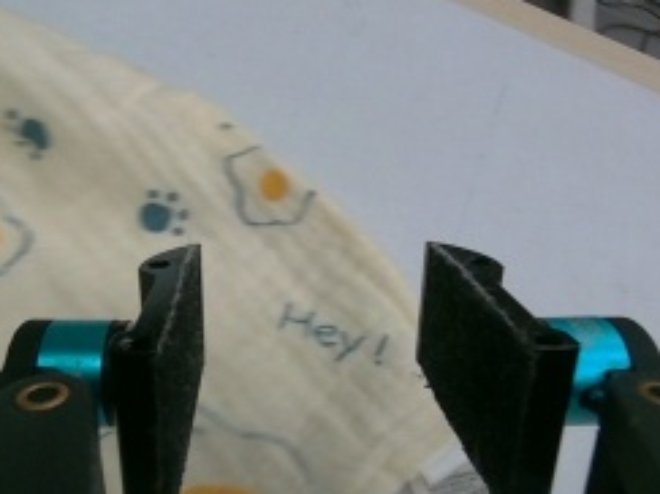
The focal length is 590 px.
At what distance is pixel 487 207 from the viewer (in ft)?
0.752

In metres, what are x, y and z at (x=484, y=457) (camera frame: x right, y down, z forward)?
(0.021, 0.030, 0.085)

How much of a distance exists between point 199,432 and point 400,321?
0.223 ft

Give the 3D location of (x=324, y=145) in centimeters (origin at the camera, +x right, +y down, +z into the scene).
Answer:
(-0.3, -3.8, 22.4)

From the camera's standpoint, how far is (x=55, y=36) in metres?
0.185

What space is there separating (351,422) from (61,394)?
110 mm

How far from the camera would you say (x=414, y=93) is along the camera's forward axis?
258 mm

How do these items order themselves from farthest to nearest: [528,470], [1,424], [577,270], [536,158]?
[536,158]
[577,270]
[528,470]
[1,424]

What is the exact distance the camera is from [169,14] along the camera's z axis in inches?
9.69

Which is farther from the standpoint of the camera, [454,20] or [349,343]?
[454,20]

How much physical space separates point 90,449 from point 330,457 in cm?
10.8

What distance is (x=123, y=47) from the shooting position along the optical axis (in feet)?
0.741

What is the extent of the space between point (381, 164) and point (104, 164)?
102mm

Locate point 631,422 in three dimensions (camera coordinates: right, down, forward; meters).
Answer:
(0.032, 0.019, 0.066)

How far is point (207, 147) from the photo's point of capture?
189 mm

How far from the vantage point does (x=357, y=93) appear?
0.248m

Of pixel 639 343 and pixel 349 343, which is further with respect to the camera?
pixel 349 343

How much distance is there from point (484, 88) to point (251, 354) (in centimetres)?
17.4

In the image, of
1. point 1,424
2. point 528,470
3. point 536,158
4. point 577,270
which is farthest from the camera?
point 536,158

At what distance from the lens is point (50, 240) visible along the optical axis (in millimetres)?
165

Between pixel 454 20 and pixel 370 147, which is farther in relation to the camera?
pixel 454 20

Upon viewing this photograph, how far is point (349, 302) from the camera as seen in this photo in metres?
0.180

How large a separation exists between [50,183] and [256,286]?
71 mm
